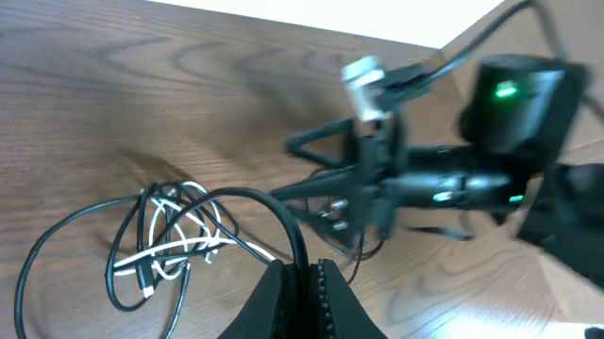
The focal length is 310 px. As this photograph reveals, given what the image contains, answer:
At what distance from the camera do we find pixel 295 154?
32.5cm

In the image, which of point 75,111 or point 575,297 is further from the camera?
point 575,297

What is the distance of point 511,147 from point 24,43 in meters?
0.501

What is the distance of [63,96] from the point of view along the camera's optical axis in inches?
13.67

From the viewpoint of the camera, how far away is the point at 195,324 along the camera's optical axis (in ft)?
1.118

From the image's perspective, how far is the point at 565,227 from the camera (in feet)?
0.654

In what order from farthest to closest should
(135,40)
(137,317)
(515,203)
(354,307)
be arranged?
(135,40) > (137,317) > (515,203) > (354,307)

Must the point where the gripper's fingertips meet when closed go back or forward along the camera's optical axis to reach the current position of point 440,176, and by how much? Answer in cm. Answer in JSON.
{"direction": "forward", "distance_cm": 14.5}

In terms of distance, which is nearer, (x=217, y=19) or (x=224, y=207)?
(x=224, y=207)

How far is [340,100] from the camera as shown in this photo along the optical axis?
60.2 centimetres

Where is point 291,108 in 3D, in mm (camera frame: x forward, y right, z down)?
(527, -22, -105)

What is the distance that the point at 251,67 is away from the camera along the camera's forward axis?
20.10 inches

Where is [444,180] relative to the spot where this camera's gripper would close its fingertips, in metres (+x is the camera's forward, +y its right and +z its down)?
(0.145, 0.112, -0.025)

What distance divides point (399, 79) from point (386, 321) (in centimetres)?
40.8

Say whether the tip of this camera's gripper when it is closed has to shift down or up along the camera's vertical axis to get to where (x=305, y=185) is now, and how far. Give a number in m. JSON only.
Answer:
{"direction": "up", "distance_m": 0.022}

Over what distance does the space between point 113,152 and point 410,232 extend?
19.63 inches

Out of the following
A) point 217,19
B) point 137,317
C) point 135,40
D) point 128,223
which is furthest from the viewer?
point 217,19

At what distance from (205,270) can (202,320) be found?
0.054m

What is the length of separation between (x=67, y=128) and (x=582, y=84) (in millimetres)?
461

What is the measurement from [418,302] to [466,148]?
385 mm

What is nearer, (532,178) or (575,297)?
(532,178)

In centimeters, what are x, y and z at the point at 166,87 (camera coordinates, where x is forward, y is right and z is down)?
(41.9, -18.9, -11.4)

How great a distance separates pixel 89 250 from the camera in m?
0.312

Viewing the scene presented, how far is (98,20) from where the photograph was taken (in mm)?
399

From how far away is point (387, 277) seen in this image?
51.3 centimetres

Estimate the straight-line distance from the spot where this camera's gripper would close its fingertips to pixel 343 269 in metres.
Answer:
0.399

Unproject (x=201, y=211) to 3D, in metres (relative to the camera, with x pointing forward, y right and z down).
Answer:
(0.382, -0.128, 0.052)
